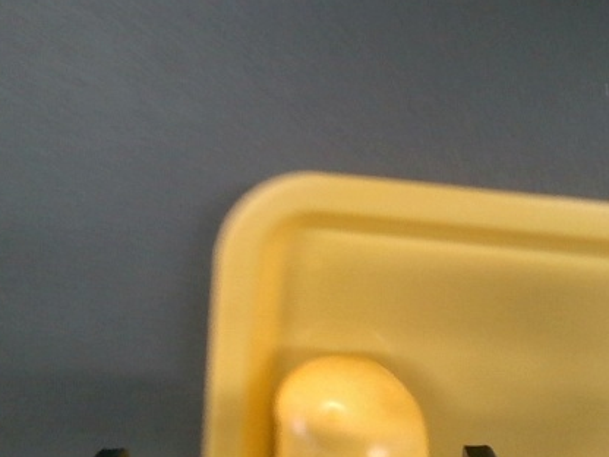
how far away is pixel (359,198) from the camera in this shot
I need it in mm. 216 mm
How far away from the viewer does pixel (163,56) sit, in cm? 23.2 cm
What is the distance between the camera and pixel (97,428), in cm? 24.9 cm
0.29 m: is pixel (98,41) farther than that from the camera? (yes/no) no
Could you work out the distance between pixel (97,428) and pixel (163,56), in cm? 16.1 cm
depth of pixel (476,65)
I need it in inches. 9.0 in
